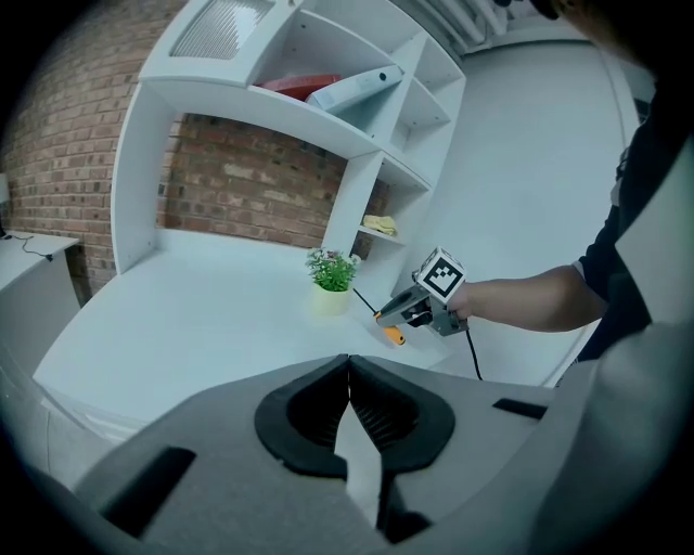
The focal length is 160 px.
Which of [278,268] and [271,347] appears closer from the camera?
[271,347]

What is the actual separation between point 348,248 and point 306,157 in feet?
1.50

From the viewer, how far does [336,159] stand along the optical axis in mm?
660

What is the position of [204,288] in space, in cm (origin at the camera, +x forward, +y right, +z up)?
(36.6, -39.1, -3.9)

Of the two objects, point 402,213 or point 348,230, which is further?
point 402,213

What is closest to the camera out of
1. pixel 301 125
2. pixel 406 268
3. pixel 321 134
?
pixel 301 125

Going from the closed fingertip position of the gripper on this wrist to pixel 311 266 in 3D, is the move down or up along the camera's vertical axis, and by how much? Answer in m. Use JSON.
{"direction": "up", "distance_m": 0.077}

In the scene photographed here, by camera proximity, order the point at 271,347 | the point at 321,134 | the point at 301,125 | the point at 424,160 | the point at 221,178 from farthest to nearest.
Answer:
the point at 424,160 > the point at 221,178 > the point at 321,134 > the point at 301,125 > the point at 271,347

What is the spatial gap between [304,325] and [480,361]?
0.84 m

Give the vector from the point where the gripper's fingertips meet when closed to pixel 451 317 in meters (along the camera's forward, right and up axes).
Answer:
(0.164, 0.190, -0.027)

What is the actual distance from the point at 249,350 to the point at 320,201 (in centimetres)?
66.9

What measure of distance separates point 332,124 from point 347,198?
261mm

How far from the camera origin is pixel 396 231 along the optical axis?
61.7 cm

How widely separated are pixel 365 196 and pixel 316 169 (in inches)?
13.18

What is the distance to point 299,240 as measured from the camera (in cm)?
76.6

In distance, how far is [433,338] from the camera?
1.728 feet

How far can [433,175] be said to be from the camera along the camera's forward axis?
56.7 centimetres

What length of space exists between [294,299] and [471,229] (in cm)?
90.7

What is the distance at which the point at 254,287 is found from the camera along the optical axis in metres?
0.46

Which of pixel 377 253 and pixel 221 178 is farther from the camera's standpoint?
pixel 377 253

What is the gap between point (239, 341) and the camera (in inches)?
10.97

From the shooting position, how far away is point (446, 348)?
492 mm

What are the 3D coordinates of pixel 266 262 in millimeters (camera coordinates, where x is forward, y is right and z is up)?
(628, -329, 49)

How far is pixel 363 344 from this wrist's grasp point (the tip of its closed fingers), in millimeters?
321

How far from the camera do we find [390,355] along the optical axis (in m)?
0.39

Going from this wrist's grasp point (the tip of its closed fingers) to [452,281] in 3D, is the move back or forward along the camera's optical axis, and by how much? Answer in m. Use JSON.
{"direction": "forward", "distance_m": 0.142}

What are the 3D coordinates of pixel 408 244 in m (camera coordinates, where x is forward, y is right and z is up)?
(0.668, 0.261, 0.130)
